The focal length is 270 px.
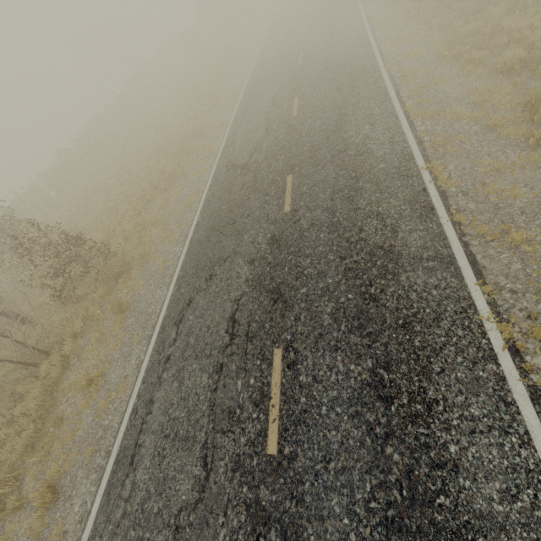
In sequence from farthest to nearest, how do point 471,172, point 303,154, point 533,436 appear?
point 303,154 → point 471,172 → point 533,436

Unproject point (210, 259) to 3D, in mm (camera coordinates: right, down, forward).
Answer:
(-1775, -340, 8055)

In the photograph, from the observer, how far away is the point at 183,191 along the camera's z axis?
11.9 m

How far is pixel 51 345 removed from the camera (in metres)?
9.01

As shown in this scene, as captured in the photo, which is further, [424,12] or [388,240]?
[424,12]

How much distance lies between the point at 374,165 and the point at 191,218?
6.56 metres

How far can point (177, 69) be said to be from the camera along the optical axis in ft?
93.1

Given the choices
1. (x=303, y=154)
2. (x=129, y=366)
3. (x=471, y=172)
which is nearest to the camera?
(x=471, y=172)

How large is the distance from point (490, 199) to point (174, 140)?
15301 mm

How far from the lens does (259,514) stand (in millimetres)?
4020

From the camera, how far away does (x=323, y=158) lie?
8711 millimetres

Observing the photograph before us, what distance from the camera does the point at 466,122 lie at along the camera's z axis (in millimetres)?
7531

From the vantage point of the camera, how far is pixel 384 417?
4145 mm

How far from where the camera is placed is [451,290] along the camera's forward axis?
491cm

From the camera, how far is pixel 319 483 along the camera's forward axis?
396cm

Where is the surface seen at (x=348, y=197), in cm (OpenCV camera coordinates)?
(209, -196, 724)

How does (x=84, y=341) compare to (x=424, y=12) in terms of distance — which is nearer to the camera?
(x=84, y=341)

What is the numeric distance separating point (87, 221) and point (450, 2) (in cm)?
1997

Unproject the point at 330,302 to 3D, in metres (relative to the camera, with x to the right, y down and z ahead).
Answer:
(1.25, 0.66, 5.61)

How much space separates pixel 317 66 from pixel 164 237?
37.8ft

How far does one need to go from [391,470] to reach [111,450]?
5603 mm

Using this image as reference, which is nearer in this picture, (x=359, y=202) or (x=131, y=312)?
(x=359, y=202)
